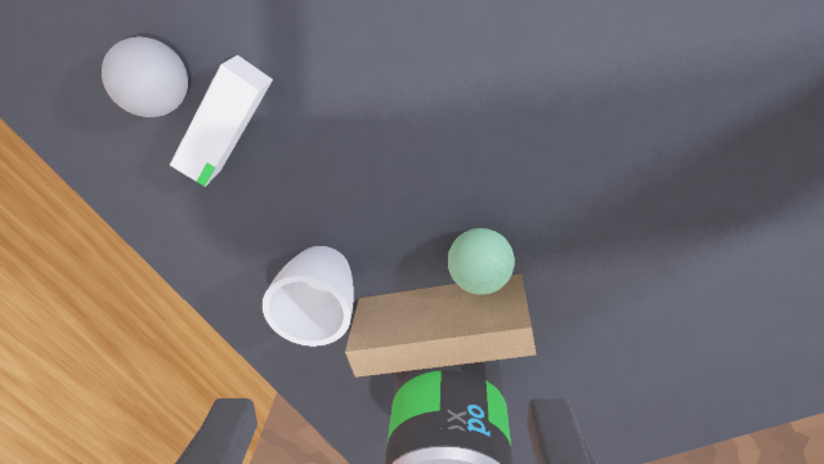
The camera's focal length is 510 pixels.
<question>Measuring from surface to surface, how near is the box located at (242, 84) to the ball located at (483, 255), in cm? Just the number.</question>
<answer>13.6</answer>
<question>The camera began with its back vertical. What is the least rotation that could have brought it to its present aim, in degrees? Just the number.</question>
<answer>59</answer>
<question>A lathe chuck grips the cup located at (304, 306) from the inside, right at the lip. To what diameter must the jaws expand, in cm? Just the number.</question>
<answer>4.5</answer>
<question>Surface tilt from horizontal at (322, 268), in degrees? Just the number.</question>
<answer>84</answer>
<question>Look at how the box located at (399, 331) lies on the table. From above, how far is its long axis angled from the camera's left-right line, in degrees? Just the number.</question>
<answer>14</answer>
